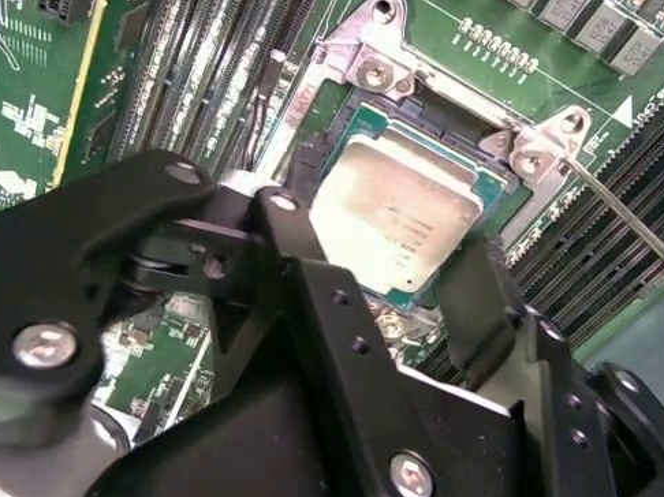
[request] Estimate how far the spot at (543, 27) lies from the spot at (431, 44) in the physical scene.
[reply] 26 mm
[request] Am I right that the spot at (431, 44) is closer to the camera than the spot at (411, 410), or not? Yes or no?
[reply] No
[request] Along the viewing direction, how far away is the spot at (447, 145)?
[reply] 140 mm
[request] Camera-to-spot at (340, 277) range?
[reply] 92 mm
